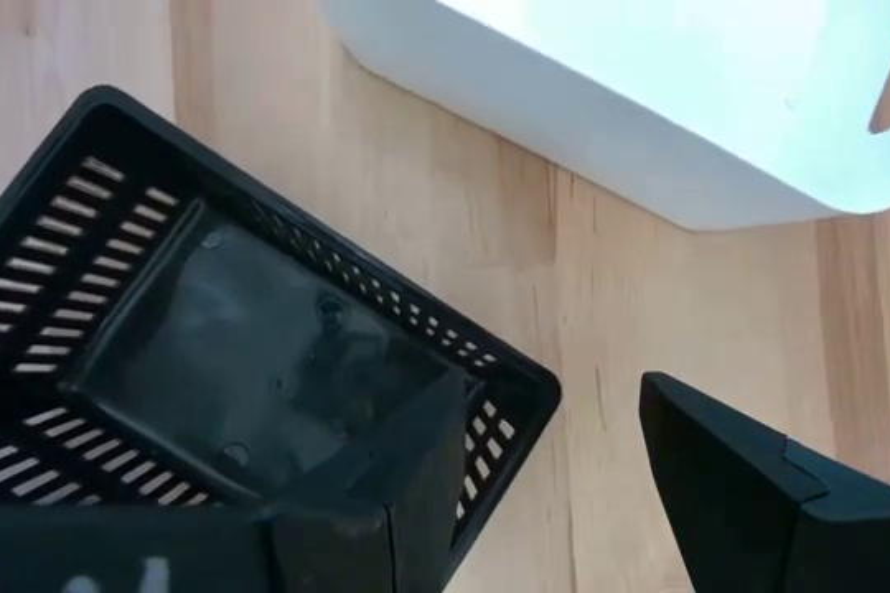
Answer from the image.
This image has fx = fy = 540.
Query: What lateral correction lines the TCP up with the white basket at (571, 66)?
Result: Maybe 0.4 cm to the right.
Query: By how much should the gripper move forward to bring its tips level with the white basket?
Result: 4.6 cm along the approach axis.
